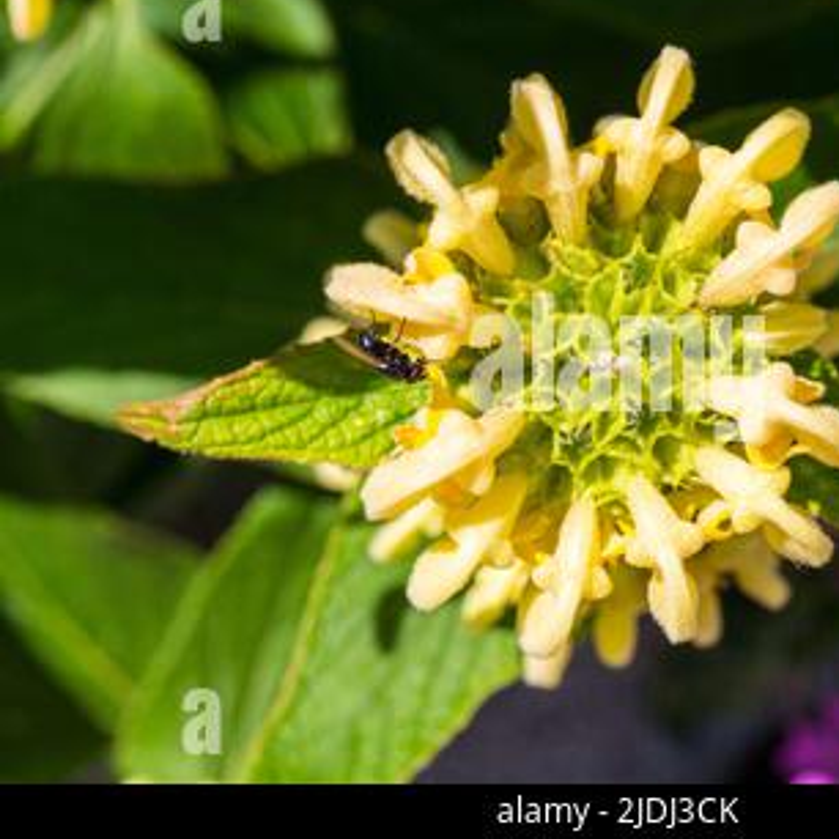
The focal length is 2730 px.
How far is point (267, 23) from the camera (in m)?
0.480
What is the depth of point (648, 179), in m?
0.312
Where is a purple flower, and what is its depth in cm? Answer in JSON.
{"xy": [834, 749], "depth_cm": 48.2}
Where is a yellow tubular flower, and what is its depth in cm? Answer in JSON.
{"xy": [585, 448], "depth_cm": 31.0}
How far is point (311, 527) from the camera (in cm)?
41.8
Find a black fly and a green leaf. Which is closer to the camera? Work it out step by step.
Black fly: pixel (390, 357), depth ~ 30.9 cm
Green leaf: pixel (308, 662), depth ~ 34.7 cm
Compare the depths: 30.9 < 34.7
Closer to the camera: black fly
